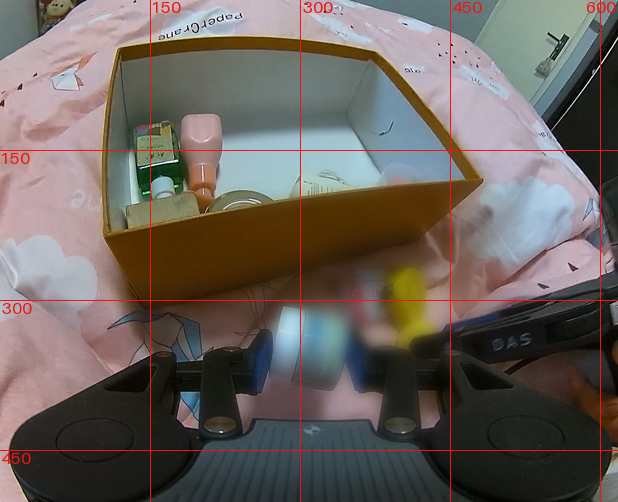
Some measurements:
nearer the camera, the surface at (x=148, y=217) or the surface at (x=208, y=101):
the surface at (x=148, y=217)
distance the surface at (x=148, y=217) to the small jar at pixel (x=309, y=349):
16 centimeters
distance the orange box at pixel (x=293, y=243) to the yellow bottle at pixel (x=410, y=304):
13 centimeters
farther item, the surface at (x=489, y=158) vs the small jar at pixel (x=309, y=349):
the surface at (x=489, y=158)
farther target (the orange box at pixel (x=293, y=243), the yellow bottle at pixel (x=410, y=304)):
the yellow bottle
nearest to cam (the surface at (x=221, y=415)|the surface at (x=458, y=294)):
the surface at (x=221, y=415)
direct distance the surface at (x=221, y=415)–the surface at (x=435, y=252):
31 centimeters
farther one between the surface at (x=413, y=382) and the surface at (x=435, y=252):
the surface at (x=435, y=252)
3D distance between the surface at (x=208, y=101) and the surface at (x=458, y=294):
35 centimeters
